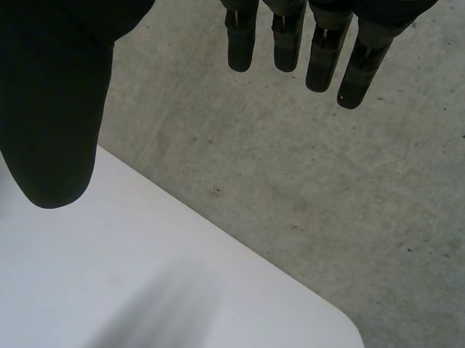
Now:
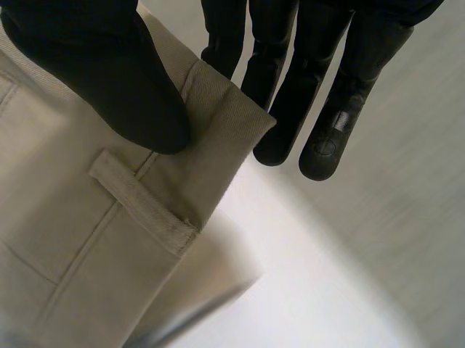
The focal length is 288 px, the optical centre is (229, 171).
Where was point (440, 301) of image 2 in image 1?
[355, 266]
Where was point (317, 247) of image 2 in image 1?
[253, 255]
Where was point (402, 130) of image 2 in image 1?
[288, 142]
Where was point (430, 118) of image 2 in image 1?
[304, 128]
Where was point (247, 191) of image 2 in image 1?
[179, 224]
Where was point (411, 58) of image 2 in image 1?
[277, 86]
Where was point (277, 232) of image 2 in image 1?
[214, 252]
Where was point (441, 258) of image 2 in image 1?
[345, 232]
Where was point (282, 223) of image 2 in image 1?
[217, 244]
